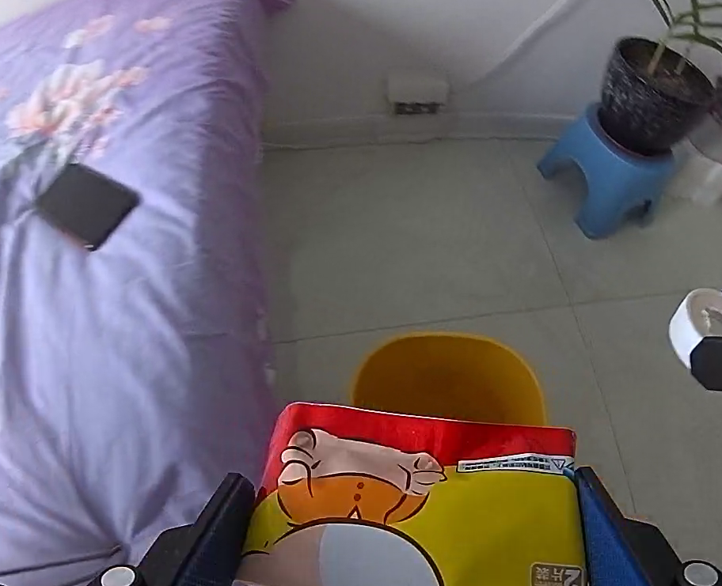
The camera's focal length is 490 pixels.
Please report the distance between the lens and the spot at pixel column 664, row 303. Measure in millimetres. 995mm
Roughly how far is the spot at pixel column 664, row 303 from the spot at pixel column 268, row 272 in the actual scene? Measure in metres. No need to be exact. 0.91m
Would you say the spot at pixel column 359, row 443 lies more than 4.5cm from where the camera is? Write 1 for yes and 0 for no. 1
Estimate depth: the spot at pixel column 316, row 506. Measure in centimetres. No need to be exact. 10cm
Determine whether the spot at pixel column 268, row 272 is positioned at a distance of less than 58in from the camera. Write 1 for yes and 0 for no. 1
